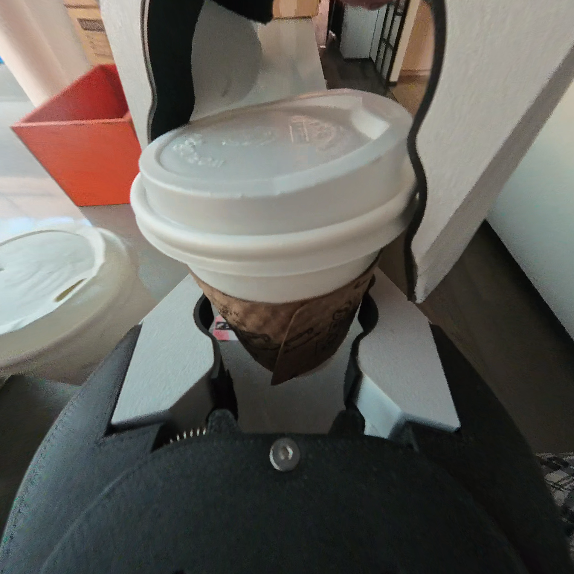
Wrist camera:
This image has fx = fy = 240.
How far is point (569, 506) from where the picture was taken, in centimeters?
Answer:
About 23.3cm
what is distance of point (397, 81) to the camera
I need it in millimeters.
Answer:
About 3989mm
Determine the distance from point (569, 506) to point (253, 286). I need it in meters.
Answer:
About 0.391m
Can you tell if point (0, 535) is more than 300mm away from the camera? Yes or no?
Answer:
No
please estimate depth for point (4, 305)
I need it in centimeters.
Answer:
About 11.0cm
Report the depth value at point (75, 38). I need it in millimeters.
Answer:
About 450mm
